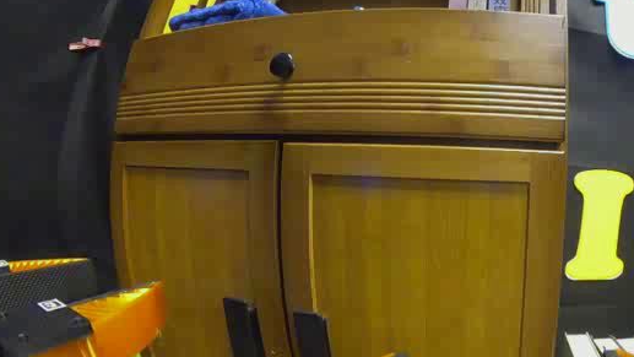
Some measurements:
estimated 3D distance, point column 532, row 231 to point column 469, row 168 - 8.9 cm
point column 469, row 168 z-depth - 33.4 cm
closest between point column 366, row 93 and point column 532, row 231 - point column 532, row 231
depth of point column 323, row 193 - 38.9 cm
